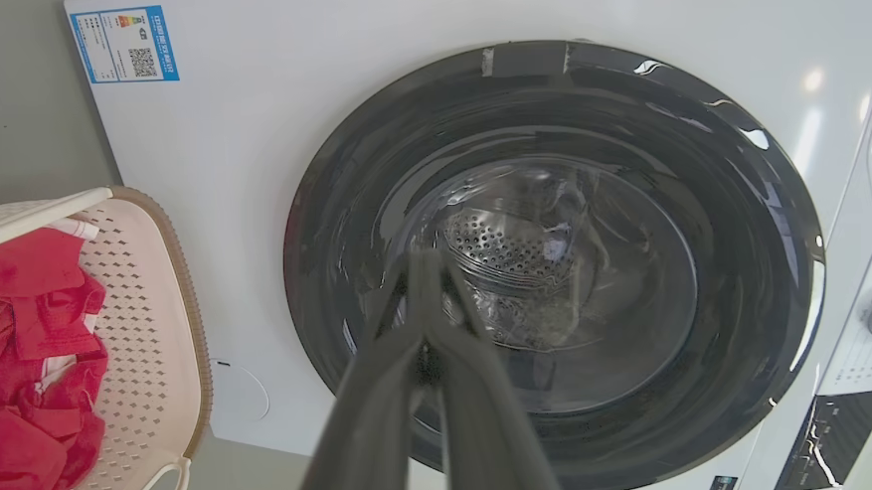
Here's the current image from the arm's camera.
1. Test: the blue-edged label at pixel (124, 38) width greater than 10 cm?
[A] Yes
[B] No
B
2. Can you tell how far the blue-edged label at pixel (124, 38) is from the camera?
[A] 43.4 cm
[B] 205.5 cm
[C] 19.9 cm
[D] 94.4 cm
A
